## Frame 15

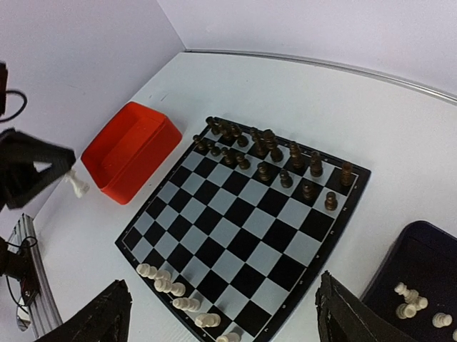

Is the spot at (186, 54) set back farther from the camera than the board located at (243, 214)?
Yes.
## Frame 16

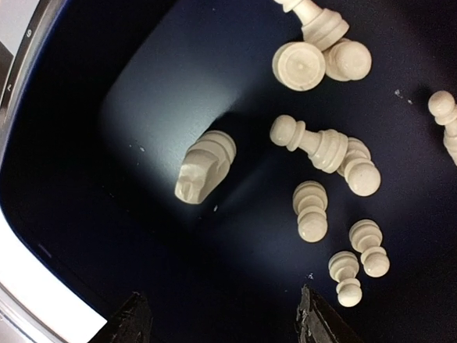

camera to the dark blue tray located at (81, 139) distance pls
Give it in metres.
0.120
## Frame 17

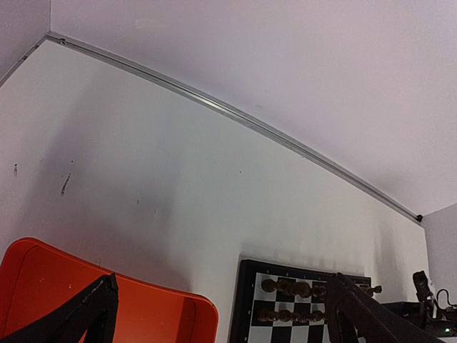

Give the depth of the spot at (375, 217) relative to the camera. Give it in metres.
0.471
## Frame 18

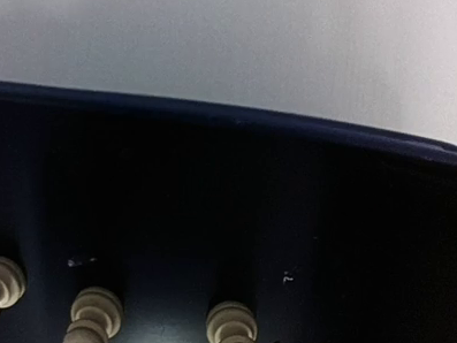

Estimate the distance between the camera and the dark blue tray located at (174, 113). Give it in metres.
0.055
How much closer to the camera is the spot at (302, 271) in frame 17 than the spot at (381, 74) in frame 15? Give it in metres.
0.077
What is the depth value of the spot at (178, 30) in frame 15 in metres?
0.691
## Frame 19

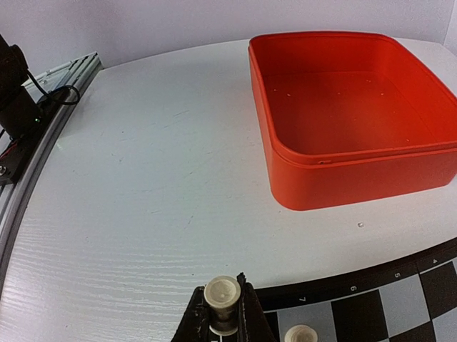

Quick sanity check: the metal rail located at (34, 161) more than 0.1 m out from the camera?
Yes.
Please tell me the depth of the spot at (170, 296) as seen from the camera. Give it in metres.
0.148
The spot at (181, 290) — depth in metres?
0.150
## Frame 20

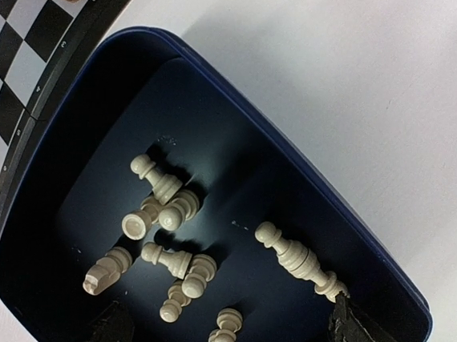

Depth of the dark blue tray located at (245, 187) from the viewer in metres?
0.142
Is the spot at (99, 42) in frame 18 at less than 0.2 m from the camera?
Yes.
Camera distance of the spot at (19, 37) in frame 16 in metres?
0.091
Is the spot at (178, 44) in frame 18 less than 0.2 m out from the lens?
Yes.
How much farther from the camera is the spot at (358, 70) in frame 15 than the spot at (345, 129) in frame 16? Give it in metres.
0.297
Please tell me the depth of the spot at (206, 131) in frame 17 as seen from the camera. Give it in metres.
0.338
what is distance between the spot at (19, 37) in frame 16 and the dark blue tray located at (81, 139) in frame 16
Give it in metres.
0.063
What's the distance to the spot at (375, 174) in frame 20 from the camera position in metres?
0.132
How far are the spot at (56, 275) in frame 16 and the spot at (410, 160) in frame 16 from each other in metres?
0.152
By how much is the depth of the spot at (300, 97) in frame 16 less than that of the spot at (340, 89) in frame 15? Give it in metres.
0.276
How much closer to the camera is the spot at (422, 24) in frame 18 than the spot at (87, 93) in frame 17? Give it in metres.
0.157
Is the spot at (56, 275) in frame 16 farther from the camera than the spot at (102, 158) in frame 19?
No.
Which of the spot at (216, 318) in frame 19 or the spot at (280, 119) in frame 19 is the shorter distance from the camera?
spot at (216, 318) in frame 19
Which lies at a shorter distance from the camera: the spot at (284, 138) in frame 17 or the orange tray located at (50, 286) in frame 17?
orange tray located at (50, 286) in frame 17
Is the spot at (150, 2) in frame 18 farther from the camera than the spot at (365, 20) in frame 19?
No.
